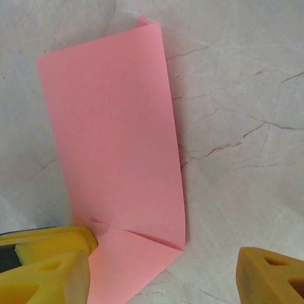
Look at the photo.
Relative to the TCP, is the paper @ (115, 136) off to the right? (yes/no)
no

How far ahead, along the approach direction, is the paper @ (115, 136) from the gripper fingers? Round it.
approximately 0.08m

